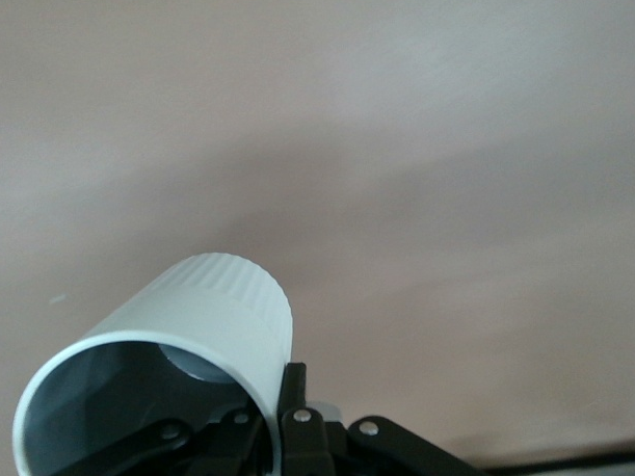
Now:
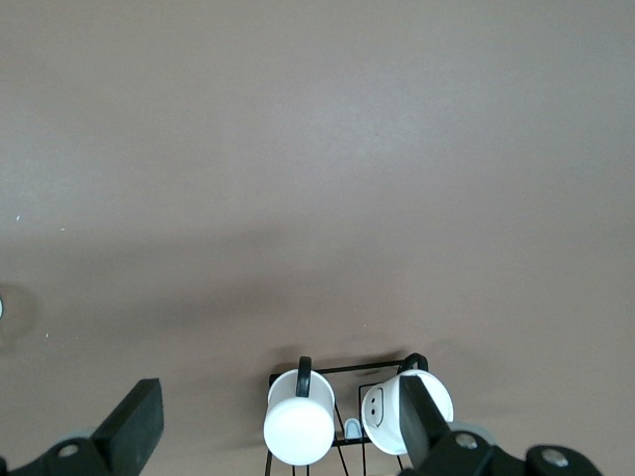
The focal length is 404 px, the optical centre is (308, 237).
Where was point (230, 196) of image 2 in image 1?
[356, 246]
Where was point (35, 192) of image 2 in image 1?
[63, 269]
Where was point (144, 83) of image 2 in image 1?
[194, 77]
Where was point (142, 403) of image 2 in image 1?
on the gripper
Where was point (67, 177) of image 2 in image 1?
[101, 242]
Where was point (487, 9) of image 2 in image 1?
out of view
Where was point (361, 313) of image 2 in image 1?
[576, 399]
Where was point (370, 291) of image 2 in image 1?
[594, 367]
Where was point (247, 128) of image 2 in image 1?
[378, 129]
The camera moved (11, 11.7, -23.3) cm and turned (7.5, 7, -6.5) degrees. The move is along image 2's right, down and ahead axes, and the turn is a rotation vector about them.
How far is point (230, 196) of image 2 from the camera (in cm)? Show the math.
Match in image 1: (356, 246)
Lens distortion: small
With the camera's turn undone = (356, 246) rotated by (-7.5, -7, 6.5) degrees = (302, 302)
Disparity in y = 302 − 196 = 106 px
Pixels from centre = 302 − 237 = 65 px
Depth = (focal length × move down − pixels from centre × move ahead) / disparity = (404 × 11.7 − 65 × (-23.3)) / 106 = (4726.8 − (-1514.5)) / 106 = 6241.3 / 106 = 58.9 cm
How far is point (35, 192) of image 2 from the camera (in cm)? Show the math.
Match in image 1: (63, 269)
Lens distortion: small
With the camera's turn undone = (63, 269) rotated by (-7.5, -7, 6.5) degrees = (-20, 294)
Disparity in y = 294 − 192 = 102 px
Pixels from centre = 294 − 237 = 57 px
Depth = (focal length × move down − pixels from centre × move ahead) / disparity = (404 × 11.7 − 57 × (-23.3)) / 102 = (4726.8 − (-1328.1)) / 102 = 6054.9 / 102 = 59.4 cm
